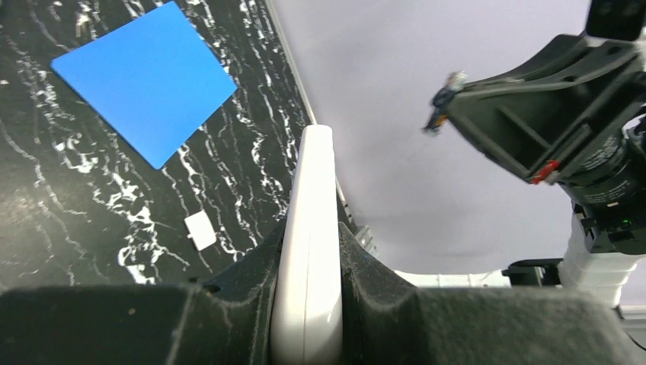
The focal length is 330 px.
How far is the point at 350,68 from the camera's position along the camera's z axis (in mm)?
804

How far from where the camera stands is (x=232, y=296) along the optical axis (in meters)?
0.069

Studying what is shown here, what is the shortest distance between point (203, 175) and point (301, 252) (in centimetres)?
43.7

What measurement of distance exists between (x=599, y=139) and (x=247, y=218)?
0.457 metres

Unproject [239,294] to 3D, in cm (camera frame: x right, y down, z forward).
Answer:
(-1.6, 2.3, 7.0)

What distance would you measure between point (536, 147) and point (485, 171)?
55.3cm

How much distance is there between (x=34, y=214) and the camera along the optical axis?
1.021 feet

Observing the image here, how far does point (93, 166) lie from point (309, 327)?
0.389m

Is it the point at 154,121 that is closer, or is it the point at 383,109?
the point at 154,121

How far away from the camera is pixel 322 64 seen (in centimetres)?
83.4

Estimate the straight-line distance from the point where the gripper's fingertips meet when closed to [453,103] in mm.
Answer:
124

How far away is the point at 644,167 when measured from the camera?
26.9cm

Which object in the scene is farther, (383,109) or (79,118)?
(383,109)

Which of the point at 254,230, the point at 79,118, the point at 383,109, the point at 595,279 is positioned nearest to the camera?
the point at 79,118

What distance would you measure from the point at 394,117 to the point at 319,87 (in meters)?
0.212

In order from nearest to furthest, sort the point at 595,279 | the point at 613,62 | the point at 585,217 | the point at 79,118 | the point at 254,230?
the point at 613,62, the point at 585,217, the point at 79,118, the point at 595,279, the point at 254,230

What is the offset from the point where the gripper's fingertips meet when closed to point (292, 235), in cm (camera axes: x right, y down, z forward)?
(-0.5, -0.3, -5.2)

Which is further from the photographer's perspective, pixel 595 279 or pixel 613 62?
pixel 595 279

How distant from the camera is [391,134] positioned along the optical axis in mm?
804

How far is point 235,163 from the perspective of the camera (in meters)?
0.553

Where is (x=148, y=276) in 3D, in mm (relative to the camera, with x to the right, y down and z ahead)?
(-200, 108, 388)

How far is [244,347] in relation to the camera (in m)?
0.061

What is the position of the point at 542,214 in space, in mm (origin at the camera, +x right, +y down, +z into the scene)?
(483, 61, 700)

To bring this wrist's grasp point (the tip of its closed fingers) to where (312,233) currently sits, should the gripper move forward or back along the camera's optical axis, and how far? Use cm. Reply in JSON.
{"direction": "back", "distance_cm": 5.3}

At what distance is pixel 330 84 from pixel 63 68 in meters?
0.586

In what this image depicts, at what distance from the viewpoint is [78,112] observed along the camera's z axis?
1.202 ft

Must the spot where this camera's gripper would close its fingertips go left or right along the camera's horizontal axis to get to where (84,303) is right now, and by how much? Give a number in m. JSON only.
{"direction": "left", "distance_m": 0.022}
